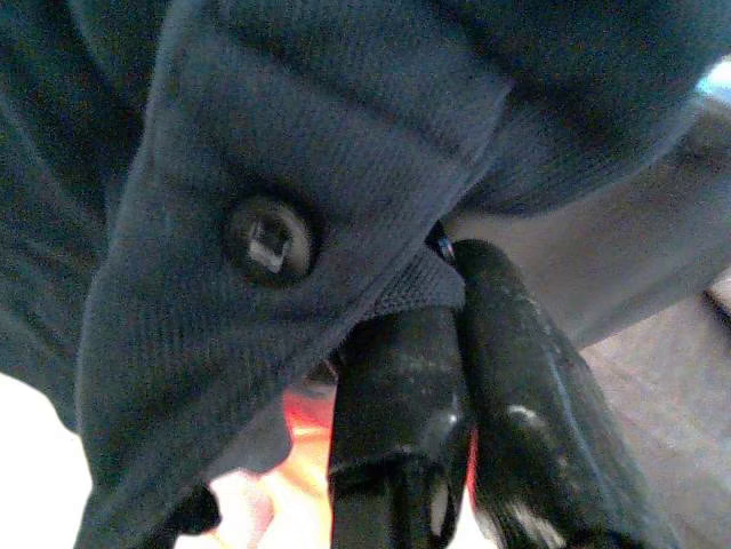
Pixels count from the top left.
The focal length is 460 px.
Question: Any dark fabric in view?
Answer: yes

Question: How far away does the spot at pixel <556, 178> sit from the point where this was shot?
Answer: 6.4 cm

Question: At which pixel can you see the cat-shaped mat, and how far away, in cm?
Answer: can't see any cat-shaped mat

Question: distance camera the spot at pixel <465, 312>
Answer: 6.8 cm

